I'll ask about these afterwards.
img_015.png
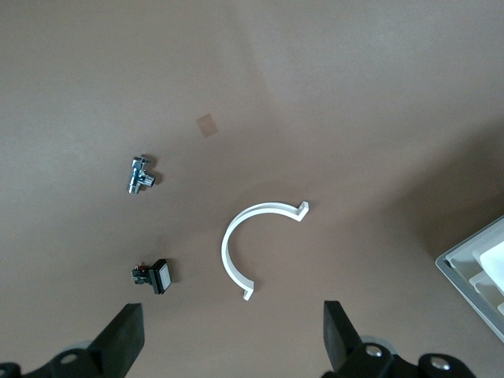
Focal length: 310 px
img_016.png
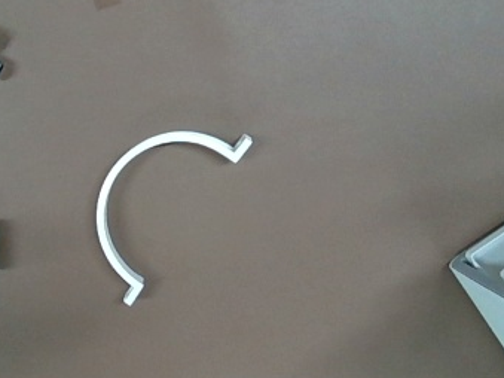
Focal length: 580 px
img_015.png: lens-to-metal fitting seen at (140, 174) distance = 0.464m
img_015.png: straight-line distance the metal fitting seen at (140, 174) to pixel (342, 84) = 0.324m
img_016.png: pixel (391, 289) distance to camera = 0.602m
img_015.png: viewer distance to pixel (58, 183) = 0.488m
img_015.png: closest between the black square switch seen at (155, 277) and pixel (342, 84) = pixel (342, 84)
